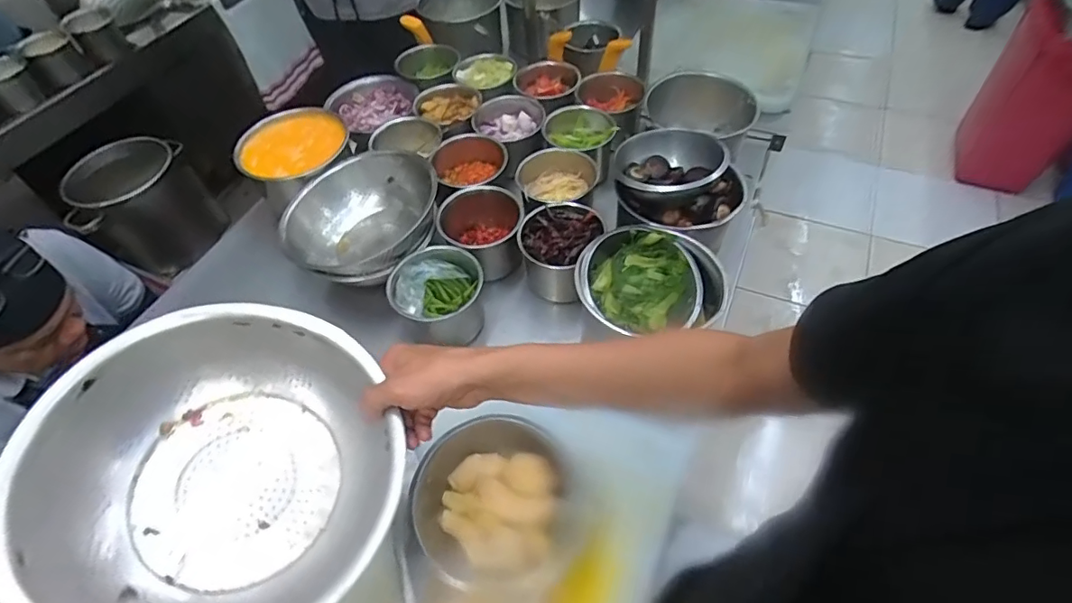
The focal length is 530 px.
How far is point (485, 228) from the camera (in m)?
0.738
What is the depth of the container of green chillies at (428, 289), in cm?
73.5
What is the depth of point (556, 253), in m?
0.722
